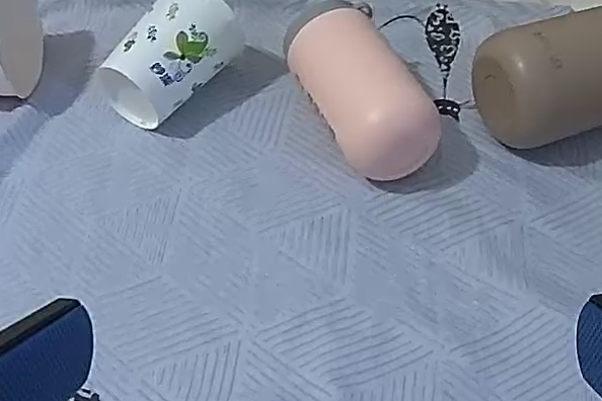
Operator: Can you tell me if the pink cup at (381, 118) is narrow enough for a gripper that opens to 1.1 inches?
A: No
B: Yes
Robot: A: No
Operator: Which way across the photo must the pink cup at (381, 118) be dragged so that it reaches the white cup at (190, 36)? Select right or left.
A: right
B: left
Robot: B: left
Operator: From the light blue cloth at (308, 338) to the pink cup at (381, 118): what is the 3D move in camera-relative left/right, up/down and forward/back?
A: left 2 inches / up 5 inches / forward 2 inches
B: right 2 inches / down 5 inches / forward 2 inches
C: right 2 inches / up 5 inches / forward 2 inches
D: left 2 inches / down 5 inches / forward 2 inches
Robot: C: right 2 inches / up 5 inches / forward 2 inches
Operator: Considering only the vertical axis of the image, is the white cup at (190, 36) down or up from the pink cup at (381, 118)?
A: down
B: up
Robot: B: up
